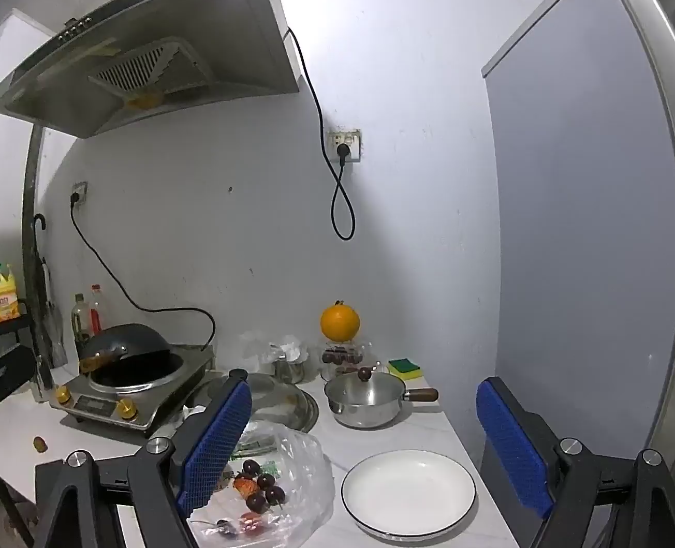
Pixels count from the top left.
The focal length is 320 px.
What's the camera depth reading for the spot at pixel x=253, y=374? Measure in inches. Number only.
27.8
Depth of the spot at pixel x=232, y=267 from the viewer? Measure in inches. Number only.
35.2
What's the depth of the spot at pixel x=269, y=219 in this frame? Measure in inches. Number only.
34.6
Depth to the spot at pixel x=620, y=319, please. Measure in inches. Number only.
11.6
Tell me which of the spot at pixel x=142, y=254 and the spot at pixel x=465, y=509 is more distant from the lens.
spot at pixel x=142, y=254
